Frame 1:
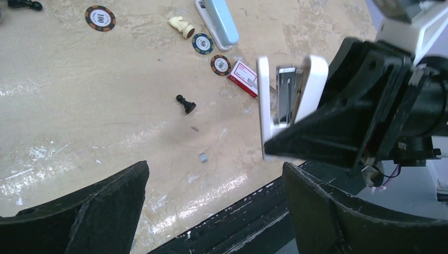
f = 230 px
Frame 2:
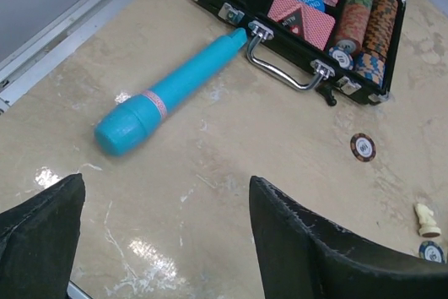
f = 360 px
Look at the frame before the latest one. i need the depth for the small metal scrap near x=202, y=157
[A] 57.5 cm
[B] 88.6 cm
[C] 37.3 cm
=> C
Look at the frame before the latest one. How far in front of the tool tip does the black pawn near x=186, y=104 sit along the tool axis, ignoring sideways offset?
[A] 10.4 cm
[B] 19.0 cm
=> B
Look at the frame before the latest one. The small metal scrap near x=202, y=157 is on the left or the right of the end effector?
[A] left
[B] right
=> A
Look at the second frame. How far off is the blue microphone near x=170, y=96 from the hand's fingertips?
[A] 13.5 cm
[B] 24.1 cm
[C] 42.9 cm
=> B
